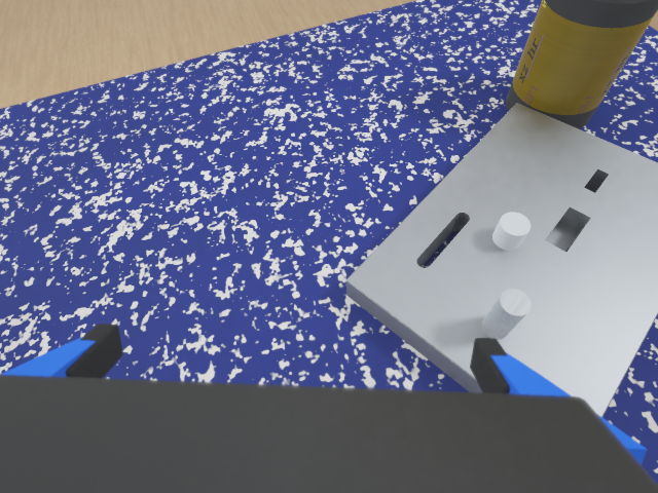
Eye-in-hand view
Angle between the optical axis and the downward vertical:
32°
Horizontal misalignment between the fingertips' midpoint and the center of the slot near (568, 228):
14.4 centimeters
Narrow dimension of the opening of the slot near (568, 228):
1.1 centimeters
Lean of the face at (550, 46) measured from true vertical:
0°
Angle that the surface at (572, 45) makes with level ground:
90°
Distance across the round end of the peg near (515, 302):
1.1 centimeters
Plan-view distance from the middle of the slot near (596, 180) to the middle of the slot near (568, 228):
3.8 centimeters
